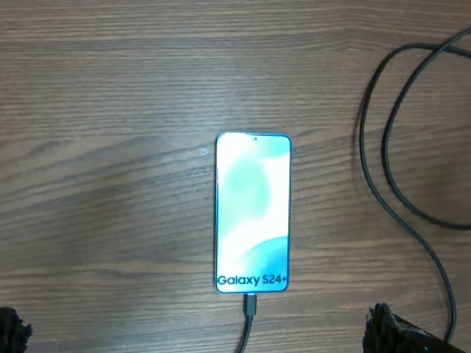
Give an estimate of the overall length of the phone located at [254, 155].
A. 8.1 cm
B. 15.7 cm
B
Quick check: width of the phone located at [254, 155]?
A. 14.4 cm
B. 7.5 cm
B
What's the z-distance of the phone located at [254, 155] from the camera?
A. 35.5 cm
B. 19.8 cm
A
